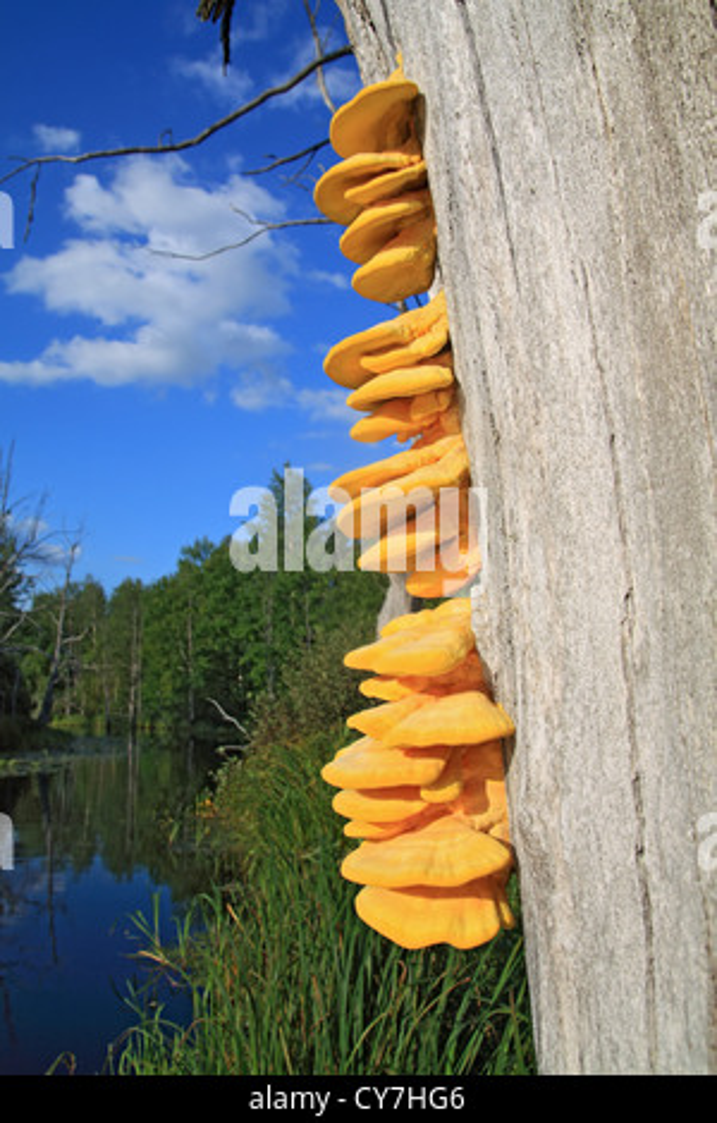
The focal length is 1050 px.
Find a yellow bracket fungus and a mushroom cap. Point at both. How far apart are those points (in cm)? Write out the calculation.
Yellow bracket fungus: pixel (438, 553), depth ≈ 81.5 cm
Mushroom cap: pixel (429, 856), depth ≈ 73.0 cm
Offset in the image plane ≈ 21.3 cm
Depth offset = 81.5 - 73.0 = 8.5 cm
Straight-line distance = sqrt(offset in the image plane^2 + depth offset^2) = sqrt(21.3^2 + 8.5^2) = 22.9 cm
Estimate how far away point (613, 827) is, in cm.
66.9
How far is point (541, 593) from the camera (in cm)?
70.9
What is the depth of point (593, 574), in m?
0.686
